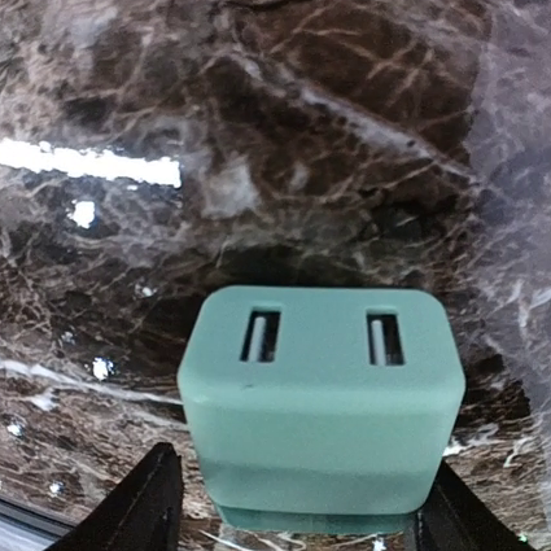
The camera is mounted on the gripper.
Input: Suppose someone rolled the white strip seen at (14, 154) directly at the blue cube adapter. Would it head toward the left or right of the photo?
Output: right
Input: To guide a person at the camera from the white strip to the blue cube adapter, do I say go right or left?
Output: right
